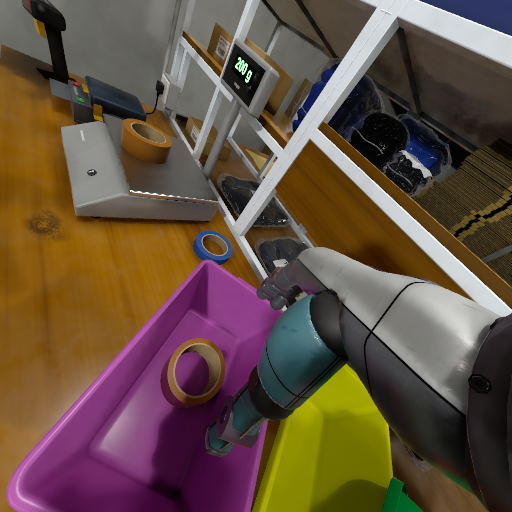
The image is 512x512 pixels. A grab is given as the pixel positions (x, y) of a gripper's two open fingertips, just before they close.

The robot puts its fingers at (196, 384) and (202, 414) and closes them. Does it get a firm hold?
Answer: Yes

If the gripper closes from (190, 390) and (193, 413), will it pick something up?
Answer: Yes

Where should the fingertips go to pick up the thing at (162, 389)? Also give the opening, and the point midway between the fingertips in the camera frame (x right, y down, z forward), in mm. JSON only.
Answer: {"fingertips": [[150, 385], [183, 377]], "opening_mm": 50, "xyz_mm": [-144, 205, 314]}

